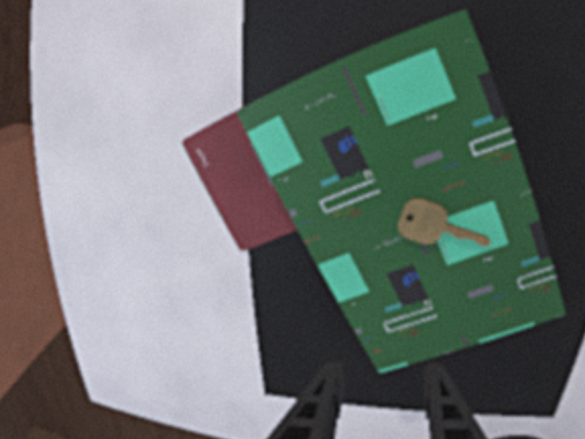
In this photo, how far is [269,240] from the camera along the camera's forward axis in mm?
312

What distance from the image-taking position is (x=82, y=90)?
0.305 metres

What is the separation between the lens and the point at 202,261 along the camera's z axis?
0.334 meters

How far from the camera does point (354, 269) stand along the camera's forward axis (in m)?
0.265

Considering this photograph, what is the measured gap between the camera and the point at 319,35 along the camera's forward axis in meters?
0.253

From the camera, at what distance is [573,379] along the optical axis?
11.70 inches

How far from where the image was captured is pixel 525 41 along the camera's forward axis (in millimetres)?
223

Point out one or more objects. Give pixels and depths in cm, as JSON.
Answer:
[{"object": "card", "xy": [238, 183], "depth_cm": 30.1}, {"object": "key", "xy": [431, 224], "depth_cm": 23.9}, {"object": "book", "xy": [391, 157], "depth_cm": 23.4}]
